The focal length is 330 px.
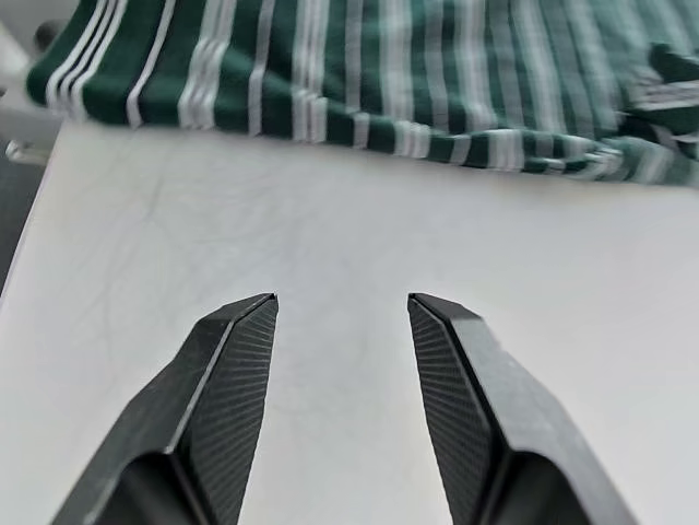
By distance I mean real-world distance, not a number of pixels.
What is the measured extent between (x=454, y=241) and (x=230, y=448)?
0.614 ft

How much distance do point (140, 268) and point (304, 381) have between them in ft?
0.357

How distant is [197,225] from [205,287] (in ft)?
0.123

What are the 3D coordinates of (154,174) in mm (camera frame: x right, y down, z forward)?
(-114, -64, 198)

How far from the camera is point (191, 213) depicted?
0.641 feet

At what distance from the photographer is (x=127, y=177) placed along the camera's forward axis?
0.195 metres

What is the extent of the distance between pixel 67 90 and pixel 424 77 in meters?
0.217

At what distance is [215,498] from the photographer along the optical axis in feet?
0.201

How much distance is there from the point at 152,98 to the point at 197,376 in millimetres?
201

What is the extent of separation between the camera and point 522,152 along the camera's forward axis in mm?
223

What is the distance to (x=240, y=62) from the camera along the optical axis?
20.2 centimetres

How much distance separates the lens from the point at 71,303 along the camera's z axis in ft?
0.564

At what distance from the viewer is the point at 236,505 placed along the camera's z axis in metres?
0.071

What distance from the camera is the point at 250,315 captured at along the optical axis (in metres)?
0.080

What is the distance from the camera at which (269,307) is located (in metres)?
0.094

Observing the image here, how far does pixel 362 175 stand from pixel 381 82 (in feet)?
0.197

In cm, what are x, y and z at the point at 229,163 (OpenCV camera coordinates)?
(-7.3, -7.4, 20.7)

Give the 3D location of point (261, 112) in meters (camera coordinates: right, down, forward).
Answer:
(-0.052, -0.104, 0.203)
